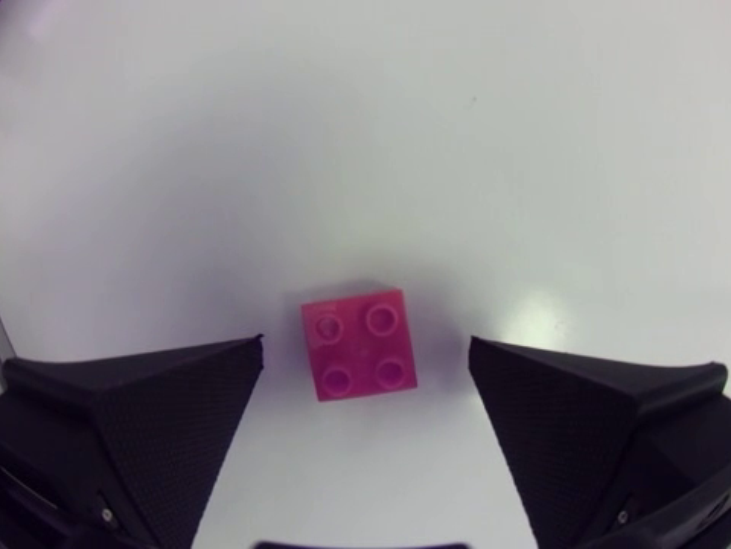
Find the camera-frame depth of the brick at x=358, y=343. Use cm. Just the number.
10.7

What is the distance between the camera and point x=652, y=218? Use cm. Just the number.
12.1

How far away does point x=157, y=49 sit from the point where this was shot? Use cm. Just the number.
13.0

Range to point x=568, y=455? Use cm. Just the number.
5.4

